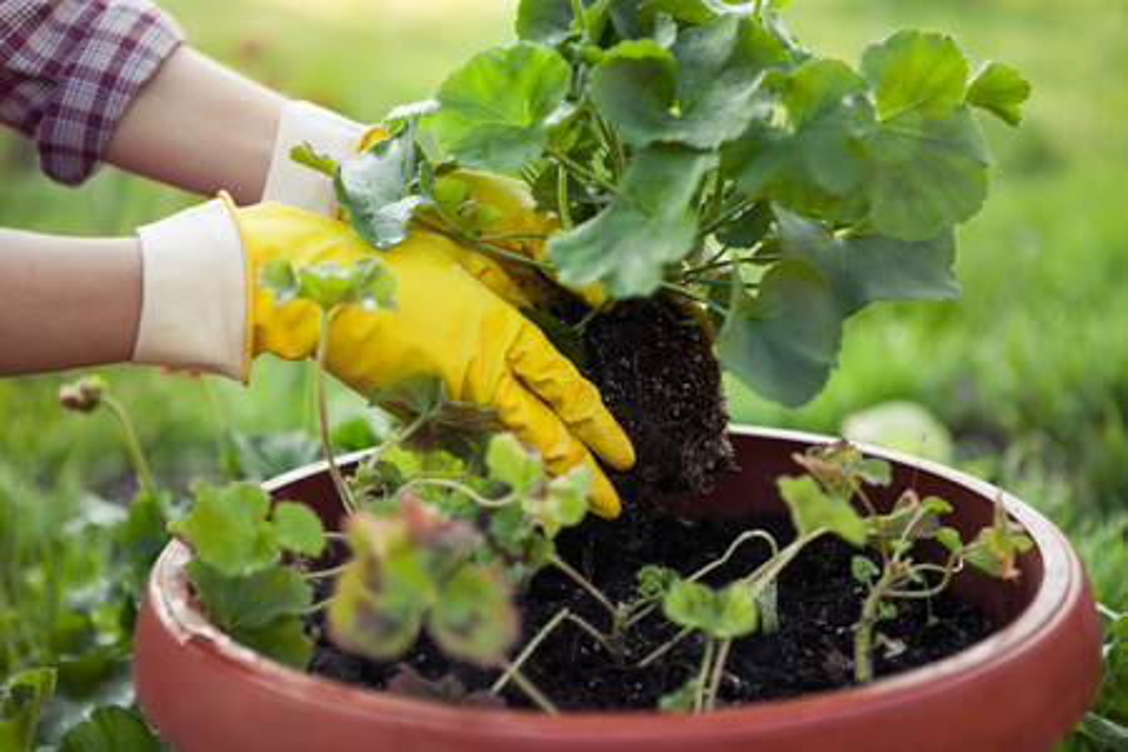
* **depth to the glove cuff at pixel (194, 294):** 82 cm.
* **distance from camera to the yellow rubber glove at pixel (437, 339):** 81 cm.
* **distance from camera to the plant root ball:** 83 cm.
